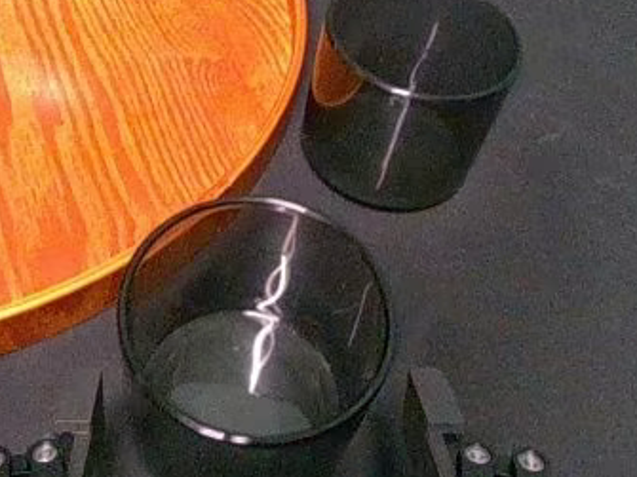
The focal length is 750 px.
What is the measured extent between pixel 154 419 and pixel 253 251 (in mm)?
59

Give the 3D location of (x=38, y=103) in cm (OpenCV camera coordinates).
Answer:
(-10.8, -5.2, 27.6)

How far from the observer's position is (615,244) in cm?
28.1

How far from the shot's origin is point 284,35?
0.32m

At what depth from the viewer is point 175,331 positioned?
22.7 cm

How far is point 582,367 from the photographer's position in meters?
0.25

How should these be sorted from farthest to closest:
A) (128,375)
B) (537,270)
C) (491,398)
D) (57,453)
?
(537,270) → (491,398) → (128,375) → (57,453)

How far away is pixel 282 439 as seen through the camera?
159 mm

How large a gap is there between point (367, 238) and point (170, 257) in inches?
3.45

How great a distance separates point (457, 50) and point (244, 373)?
0.14 meters

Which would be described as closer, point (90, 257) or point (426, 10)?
point (90, 257)

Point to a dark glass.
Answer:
(259,339)

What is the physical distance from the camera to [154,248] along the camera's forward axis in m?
0.19

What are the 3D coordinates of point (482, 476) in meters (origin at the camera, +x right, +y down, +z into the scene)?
(0.032, 0.047, 0.158)

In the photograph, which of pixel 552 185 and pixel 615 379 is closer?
pixel 615 379

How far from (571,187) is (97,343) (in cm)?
18.3

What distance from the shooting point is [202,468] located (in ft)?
0.57

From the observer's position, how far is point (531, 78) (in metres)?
0.33
